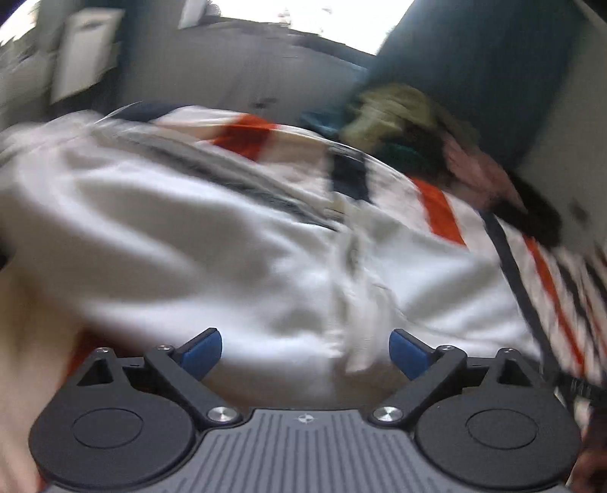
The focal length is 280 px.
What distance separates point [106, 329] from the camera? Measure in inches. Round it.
around 6 inches

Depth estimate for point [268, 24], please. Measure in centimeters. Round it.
around 107 centimeters

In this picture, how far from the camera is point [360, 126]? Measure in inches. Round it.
around 48 inches

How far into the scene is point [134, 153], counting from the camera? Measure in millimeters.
around 275 millimeters

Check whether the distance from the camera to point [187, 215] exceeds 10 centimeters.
yes

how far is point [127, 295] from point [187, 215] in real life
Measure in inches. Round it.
around 4 inches

